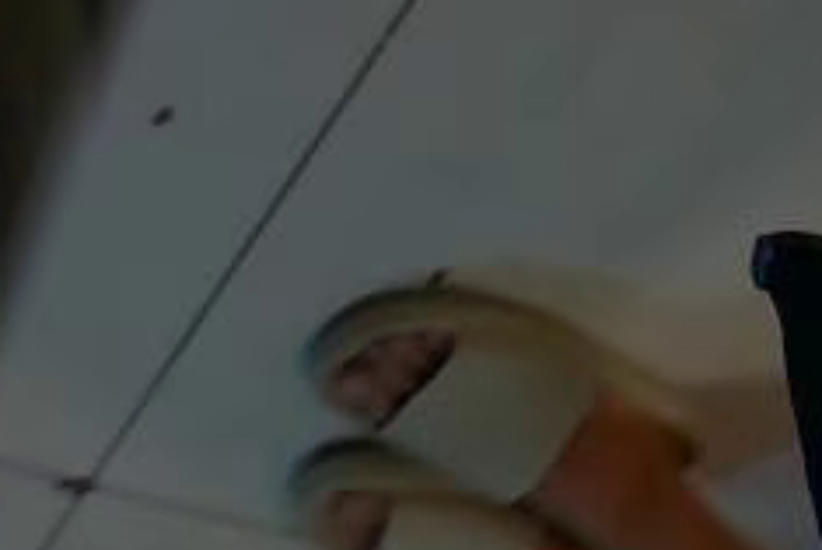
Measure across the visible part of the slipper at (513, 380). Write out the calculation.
Real size ≈ 11.2 cm
Edge pixels: (455, 483), (551, 316)
Size in pixels = √((551 − 455)² + (483 − 316)²) = 193 px
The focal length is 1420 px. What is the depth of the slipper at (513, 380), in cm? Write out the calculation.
Depth = focal length × real size / size in pixels = 1420 × 11.2 / 193 = 82.4 cm
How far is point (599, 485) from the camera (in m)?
0.79
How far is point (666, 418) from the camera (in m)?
0.79
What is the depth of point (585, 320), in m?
0.75
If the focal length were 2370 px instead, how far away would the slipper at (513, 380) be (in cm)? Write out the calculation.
Depth = focal length × real size / size in pixels = 2370 × 11.2 / 193 = 137.5 cm
